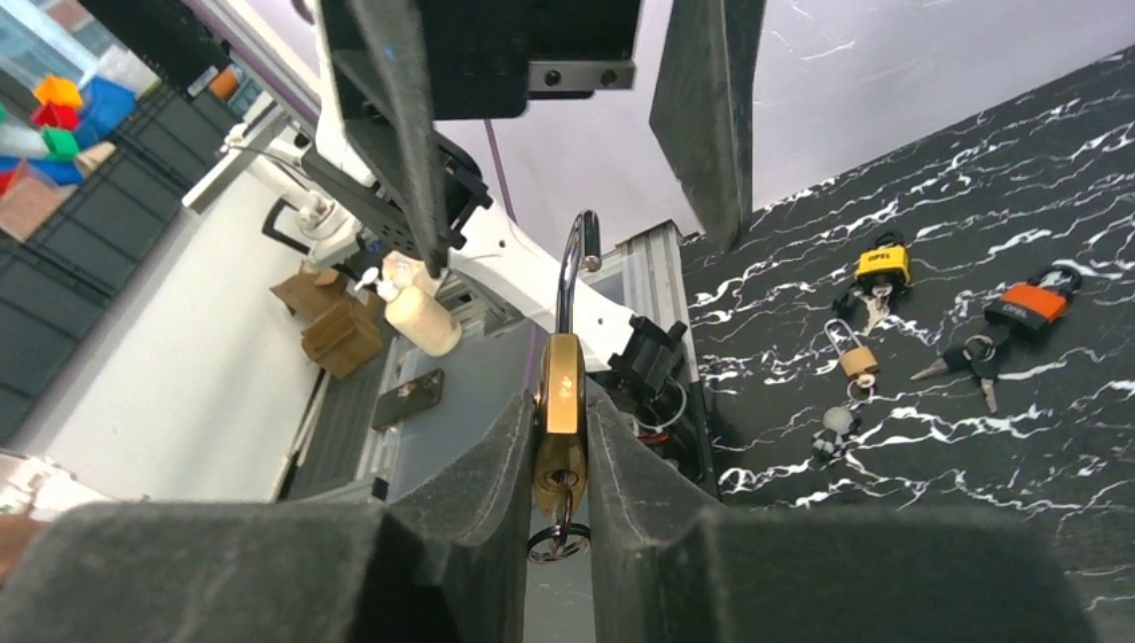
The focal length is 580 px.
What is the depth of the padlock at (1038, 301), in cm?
48.3
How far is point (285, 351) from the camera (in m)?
2.607
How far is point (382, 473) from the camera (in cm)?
89.8
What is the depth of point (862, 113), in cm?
72.7
